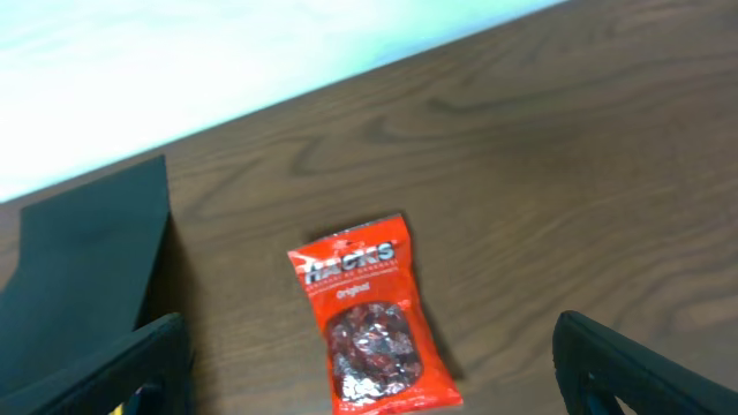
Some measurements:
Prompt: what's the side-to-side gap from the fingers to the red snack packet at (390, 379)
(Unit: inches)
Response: right: 0.8 in

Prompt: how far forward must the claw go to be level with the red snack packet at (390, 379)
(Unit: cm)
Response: about 14.7 cm

